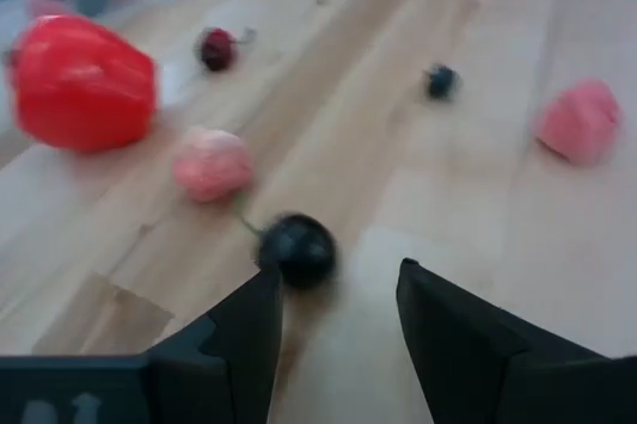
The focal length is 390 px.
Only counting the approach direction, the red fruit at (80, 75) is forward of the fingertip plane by 6 cm.
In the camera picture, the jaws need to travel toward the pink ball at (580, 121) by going up.
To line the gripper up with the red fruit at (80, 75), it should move 10 cm left and 5 cm up.
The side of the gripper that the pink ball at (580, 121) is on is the right.
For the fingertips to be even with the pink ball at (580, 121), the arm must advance 5 cm.
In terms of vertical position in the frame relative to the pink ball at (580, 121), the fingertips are further down.
